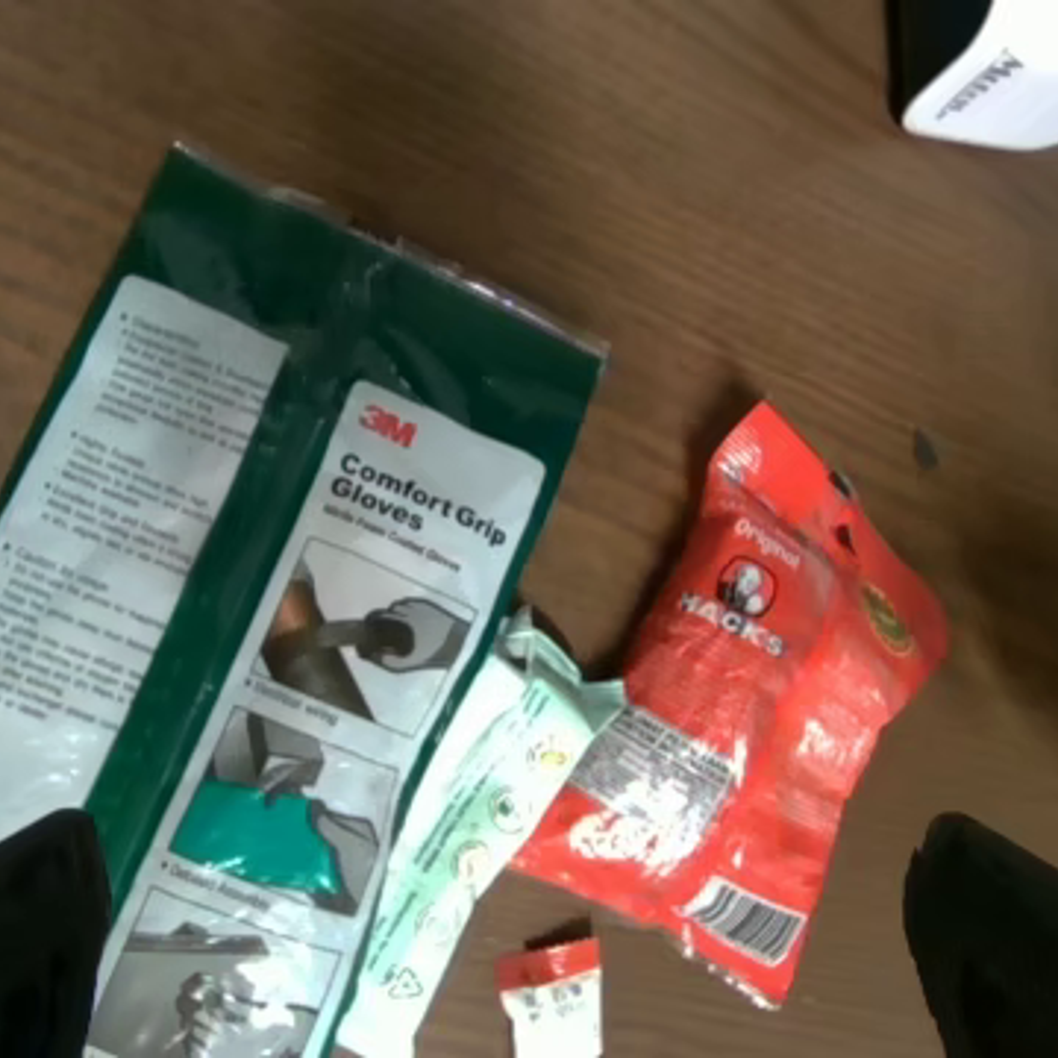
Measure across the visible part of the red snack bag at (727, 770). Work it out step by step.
True size ≈ 15.2 cm
Opposite edges: (653, 922), (857, 508)
Apparent size = √((857 − 653)² + (922 − 508)²) = 462 px
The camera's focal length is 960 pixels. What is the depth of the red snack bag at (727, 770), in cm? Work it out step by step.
Distance from the camera = focal length × true size ÷ apparent size = 960 × 15.2 ÷ 462 = 31.6 cm
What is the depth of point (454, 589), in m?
0.261
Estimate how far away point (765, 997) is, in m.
0.310
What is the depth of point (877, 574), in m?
0.331
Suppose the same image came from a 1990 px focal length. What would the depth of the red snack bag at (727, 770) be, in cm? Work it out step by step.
Distance from the camera = focal length × true size ÷ apparent size = 1990 × 15.2 ÷ 462 = 65.5 cm
